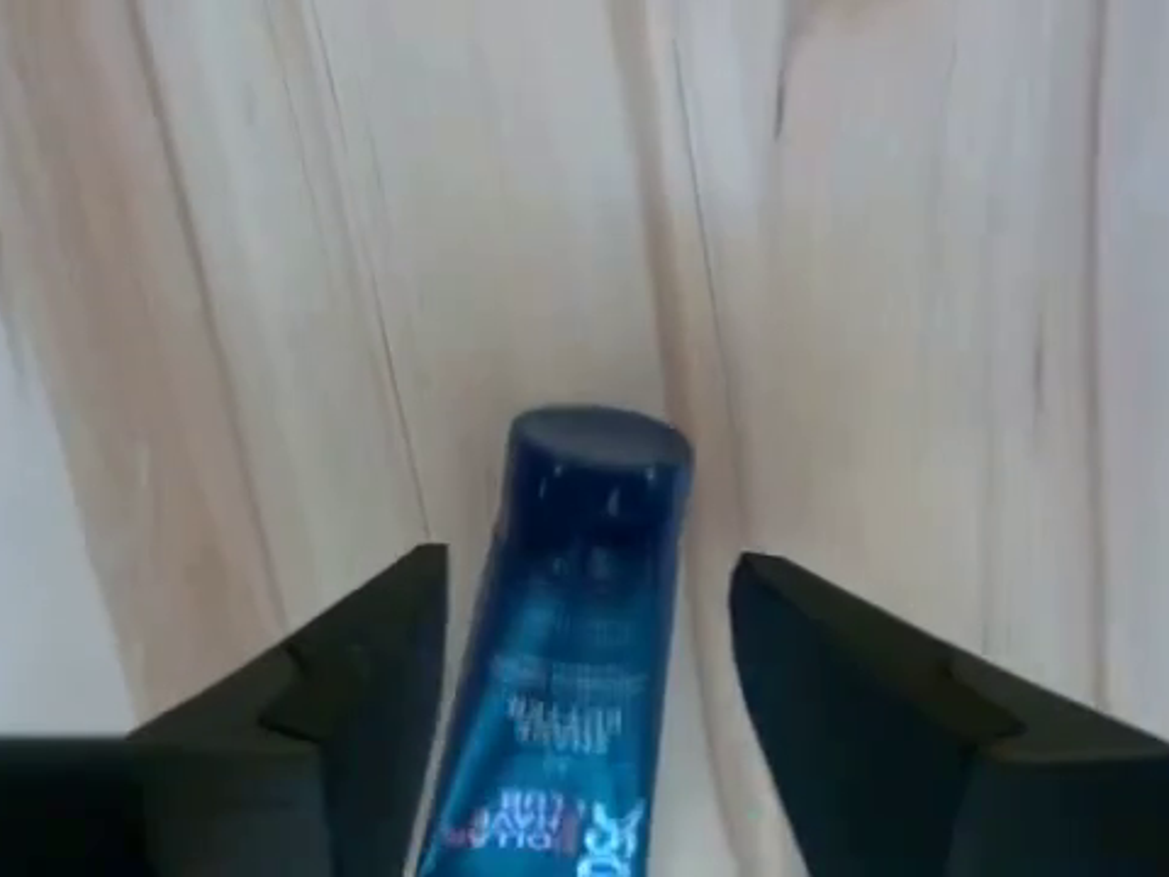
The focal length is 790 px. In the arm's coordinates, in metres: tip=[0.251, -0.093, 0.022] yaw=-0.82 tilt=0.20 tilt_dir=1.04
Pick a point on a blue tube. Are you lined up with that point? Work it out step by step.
Blue tube: pixel (544, 800)
Going straight down, the gripper lands at: (590, 575)
Offset right in the image: about -0.006 m
Offset up in the image: about -0.024 m
Image right, in the arm's axes = (cos(yaw), sin(yaw)) = (cos(-0.82), sin(-0.82)) = (0.682, -0.731)
Image up, in the arm's axes = (-sin(yaw), cos(yaw)) = (0.731, 0.682)
Move = offset right * image right + offset up * image up = -0.006 * (0.682, -0.731) + (-0.024) * (0.731, 0.682) = (-0.022, -0.012) m
Target = tip + move = (0.251, -0.093) + (-0.022, -0.012) = (0.229, -0.105) m
Distance to move = sqrt((-0.022)^2 + (-0.012)^2) = 0.025 m
Lined up (within 0.02 m)? 0.025 >= 0.02, so no
